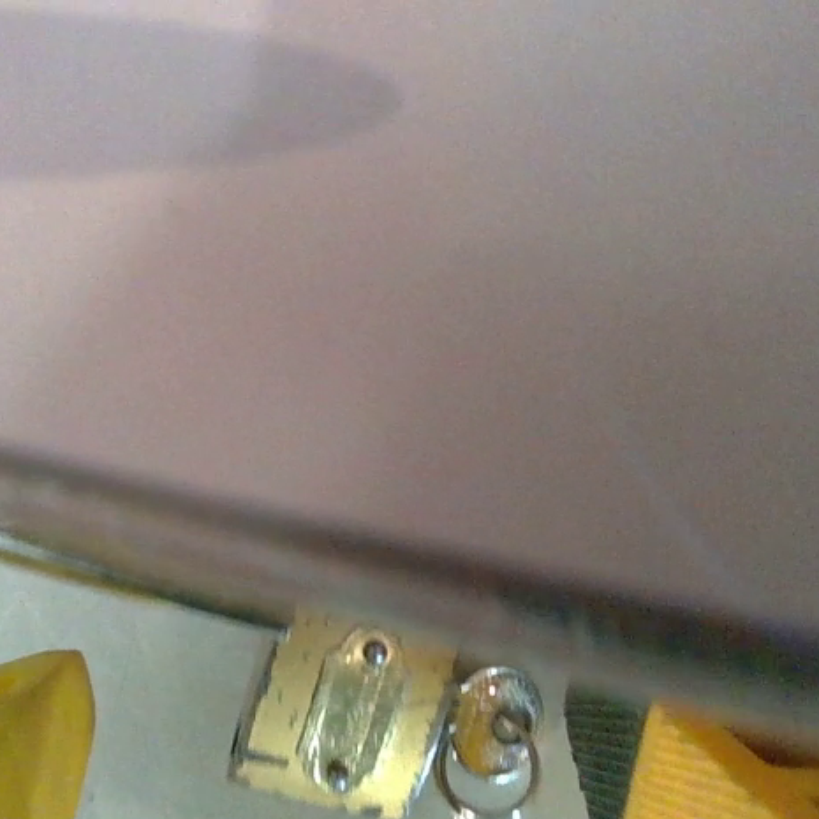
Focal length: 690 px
Query: Range to the pink rectangular tin @ [383, 263]? (Unit: cm) Roughly is fine. Tell me briefly.
Result: 12cm or so.
Query: Horizontal and vertical move so the jaws point at the pink rectangular tin @ [383, 263]? (Unit: cm) Roughly is fine. Answer in a sentence.
Result: Translate 1cm right and 4cm up.
Query: The tiny brass-gold squarish padlock @ [337, 723] closer than 4cm to the fingertips?
Result: Yes.
